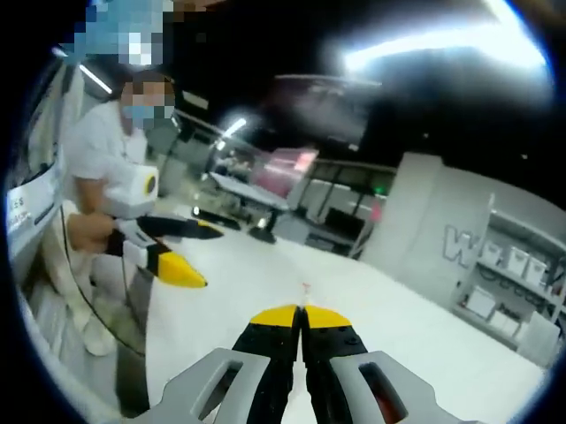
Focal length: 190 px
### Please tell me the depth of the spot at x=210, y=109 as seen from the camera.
~3499 mm

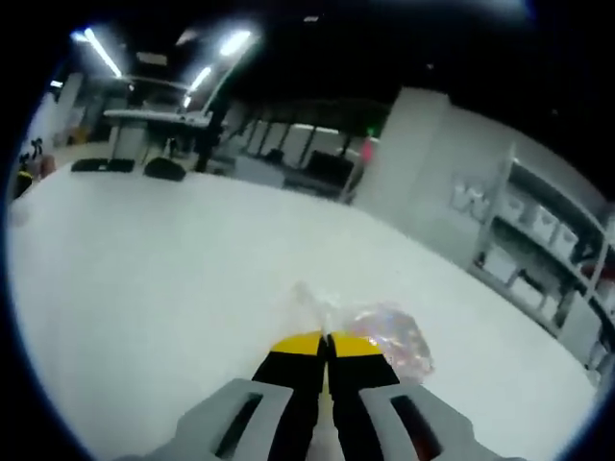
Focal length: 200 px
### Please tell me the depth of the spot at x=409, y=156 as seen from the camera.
~2273 mm

